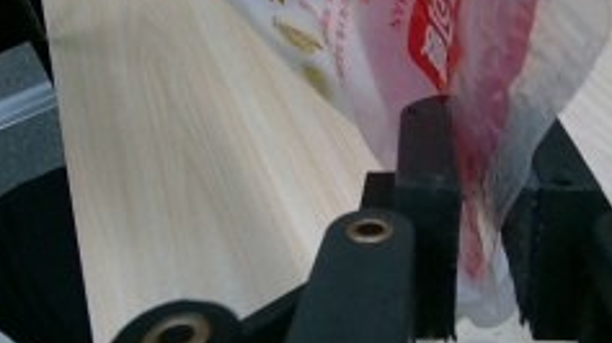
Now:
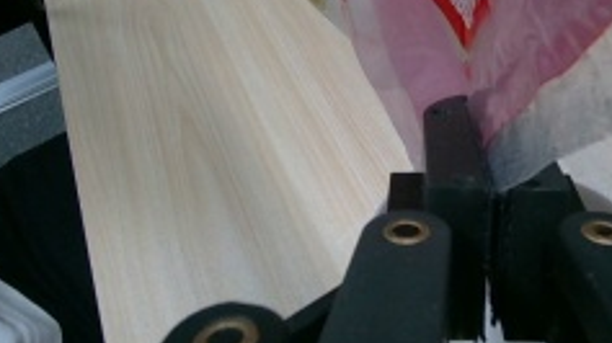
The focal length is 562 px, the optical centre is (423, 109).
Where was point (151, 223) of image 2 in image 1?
[152, 271]
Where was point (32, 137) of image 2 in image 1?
[18, 162]
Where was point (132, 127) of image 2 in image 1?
[135, 170]
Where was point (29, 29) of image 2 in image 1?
[22, 51]
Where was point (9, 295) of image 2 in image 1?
out of view
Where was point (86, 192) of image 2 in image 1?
[86, 237]
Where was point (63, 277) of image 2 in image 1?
[55, 321]
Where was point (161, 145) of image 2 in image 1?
[164, 190]
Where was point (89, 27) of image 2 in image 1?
[92, 64]
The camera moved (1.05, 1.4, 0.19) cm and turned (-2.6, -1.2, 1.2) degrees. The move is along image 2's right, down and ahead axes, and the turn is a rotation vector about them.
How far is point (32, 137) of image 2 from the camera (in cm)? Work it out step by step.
In image 1: (18, 162)
Lens distortion: small
With the camera's turn undone = (18, 162) rotated by (2.6, 1.2, -1.2) degrees = (38, 144)
Parallax in y = 144 − 137 = 7 px, too small to triangulate
Depth ≈ 117.4 cm
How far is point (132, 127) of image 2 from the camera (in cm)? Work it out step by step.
In image 1: (135, 170)
Lens distortion: small
With the camera's turn undone = (135, 170) rotated by (2.6, 1.2, -1.2) degrees = (152, 150)
Parallax in y = 150 − 127 = 23 px
Pixels from centre = 150 − 109 = 41 px
Depth = (focal length × move down − pixels from centre × move ahead) ÷ parallax = (562 × 1.4 − 41 × 0.19) ÷ 23 = (786.8 − 7.79) ÷ 23 = 779.01 ÷ 23 = 33.9 cm
